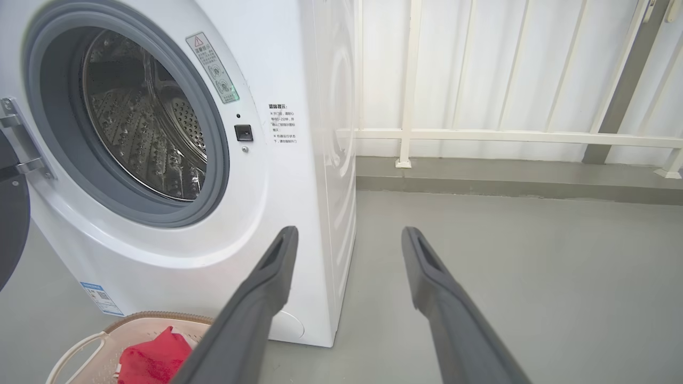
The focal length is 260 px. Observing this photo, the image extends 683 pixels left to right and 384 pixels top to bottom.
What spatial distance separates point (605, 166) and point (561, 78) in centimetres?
52.6

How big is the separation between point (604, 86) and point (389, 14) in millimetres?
954

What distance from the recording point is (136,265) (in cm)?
50.0

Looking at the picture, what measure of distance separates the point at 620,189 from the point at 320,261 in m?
1.284

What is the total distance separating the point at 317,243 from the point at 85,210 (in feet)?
1.477

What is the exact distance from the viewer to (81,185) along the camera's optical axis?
17.45 inches

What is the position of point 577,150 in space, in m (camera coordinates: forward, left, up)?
(1.202, -1.108, 0.292)

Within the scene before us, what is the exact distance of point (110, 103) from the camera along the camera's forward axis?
0.568m

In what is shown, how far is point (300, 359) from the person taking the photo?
549 millimetres

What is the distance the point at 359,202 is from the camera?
110.6 centimetres

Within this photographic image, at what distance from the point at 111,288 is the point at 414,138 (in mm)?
1147

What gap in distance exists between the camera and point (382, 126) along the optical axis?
1230 millimetres

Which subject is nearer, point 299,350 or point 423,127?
point 299,350

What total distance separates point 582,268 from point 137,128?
126.8 centimetres

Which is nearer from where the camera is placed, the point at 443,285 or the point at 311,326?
the point at 443,285

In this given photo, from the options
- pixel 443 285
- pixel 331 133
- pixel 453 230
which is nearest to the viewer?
pixel 443 285

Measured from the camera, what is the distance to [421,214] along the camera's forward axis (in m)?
1.011

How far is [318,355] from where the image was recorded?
21.86 inches

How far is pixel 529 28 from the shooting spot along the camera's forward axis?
97.3 cm

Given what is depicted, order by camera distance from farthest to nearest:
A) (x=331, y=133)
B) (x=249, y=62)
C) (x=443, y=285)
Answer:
(x=331, y=133) > (x=249, y=62) > (x=443, y=285)

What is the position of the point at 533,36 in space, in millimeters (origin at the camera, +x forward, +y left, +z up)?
(991, -747, 690)

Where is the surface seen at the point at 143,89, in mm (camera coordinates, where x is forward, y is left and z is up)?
(668, 515, 321)

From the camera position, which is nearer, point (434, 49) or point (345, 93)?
point (345, 93)
